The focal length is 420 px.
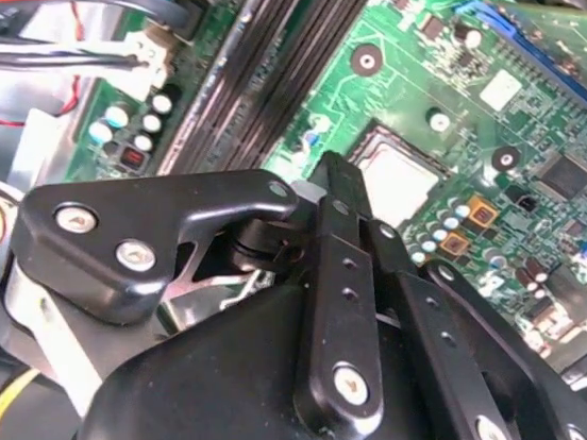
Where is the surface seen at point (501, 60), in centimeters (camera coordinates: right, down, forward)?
(7.9, -6.1, 15.5)

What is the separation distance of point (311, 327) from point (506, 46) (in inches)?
5.43

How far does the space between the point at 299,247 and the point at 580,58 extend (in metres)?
0.098

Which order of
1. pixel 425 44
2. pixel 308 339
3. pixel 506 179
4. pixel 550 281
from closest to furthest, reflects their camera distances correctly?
1. pixel 308 339
2. pixel 425 44
3. pixel 506 179
4. pixel 550 281

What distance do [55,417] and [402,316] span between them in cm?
21.9

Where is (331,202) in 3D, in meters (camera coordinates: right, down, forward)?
(0.011, -0.005, 0.123)

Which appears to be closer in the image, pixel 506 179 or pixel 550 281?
pixel 506 179

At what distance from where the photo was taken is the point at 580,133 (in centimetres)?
17.1

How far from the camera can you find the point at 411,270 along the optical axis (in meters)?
0.118

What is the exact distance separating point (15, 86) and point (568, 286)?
0.262 m

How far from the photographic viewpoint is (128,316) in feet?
0.237

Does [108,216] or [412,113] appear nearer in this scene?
[108,216]

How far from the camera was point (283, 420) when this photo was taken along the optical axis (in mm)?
63

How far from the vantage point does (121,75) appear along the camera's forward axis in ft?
0.424

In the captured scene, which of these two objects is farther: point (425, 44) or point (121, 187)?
point (425, 44)

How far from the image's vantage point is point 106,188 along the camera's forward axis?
0.084m

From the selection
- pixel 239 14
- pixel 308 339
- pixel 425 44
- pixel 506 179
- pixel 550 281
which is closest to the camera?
pixel 308 339

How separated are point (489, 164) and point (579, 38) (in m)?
0.078

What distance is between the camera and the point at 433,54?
154mm

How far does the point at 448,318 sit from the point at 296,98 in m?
0.099

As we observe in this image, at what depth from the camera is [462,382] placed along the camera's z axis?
77 mm

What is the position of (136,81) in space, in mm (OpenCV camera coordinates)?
(-51, -45, 136)

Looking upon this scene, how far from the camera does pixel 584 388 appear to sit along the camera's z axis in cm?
17.1
